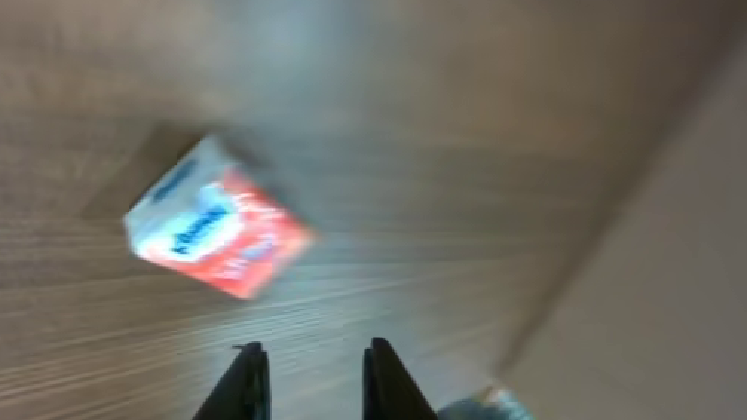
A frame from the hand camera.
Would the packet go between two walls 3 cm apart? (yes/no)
No
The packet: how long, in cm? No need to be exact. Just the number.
7
